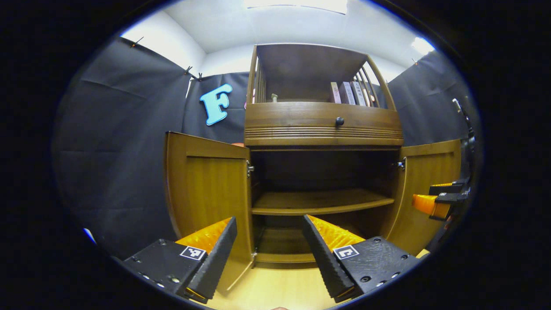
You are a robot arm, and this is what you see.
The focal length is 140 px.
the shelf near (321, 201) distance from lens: 459 mm
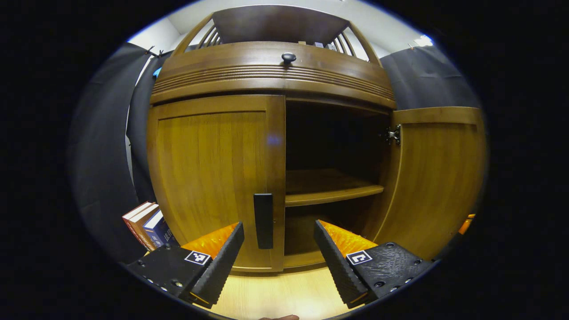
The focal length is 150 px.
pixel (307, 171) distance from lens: 472 mm
